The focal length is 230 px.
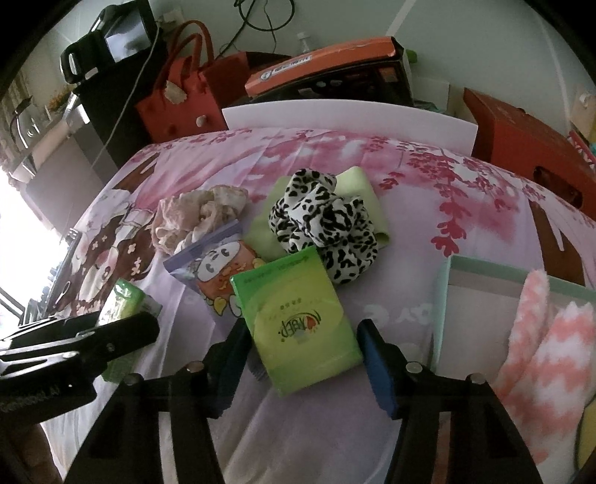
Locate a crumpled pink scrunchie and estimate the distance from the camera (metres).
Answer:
[194,217], 0.163 metres

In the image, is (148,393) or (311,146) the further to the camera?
(311,146)

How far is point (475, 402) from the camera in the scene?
0.167 ft

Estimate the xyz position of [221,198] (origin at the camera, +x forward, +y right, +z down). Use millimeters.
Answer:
(175, -66, -53)

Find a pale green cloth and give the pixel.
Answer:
(363, 193)

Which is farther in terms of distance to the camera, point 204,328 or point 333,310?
point 204,328

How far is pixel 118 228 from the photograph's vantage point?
228 mm

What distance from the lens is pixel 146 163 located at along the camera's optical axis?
32.6 centimetres

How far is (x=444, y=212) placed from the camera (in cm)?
16.1

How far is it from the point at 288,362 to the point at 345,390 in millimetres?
39

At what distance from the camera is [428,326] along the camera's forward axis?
118 millimetres

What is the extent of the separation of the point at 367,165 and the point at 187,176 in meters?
0.222

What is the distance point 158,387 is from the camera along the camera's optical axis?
0.214 feet

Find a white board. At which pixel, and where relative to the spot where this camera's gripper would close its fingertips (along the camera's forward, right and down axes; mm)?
[346,115], offset (131, 60, -237)

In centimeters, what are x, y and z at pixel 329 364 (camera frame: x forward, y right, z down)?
(9.7, 1.3, 4.6)

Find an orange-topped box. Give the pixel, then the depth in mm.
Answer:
[327,75], 231 mm

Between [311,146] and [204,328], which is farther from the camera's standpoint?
[311,146]

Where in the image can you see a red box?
(522,140)

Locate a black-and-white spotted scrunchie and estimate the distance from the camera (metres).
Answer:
(327, 227), 0.118 metres

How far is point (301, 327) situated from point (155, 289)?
0.453 ft

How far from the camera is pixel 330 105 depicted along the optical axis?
0.850 ft

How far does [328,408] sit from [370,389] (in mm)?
24

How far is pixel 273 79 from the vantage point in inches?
9.99
